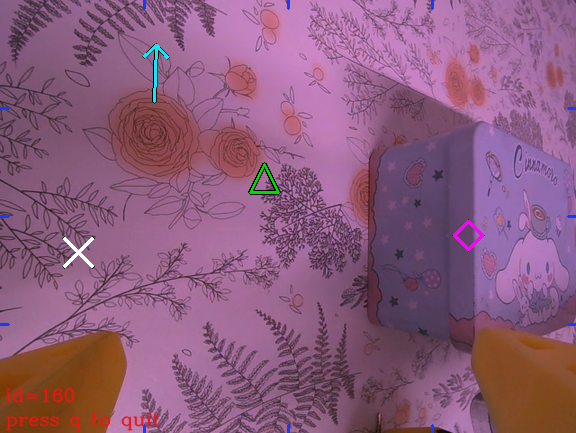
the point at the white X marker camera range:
138 millimetres
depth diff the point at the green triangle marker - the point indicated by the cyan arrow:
33 millimetres
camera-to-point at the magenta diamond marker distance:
185 millimetres
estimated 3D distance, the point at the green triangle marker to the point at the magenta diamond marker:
113 millimetres
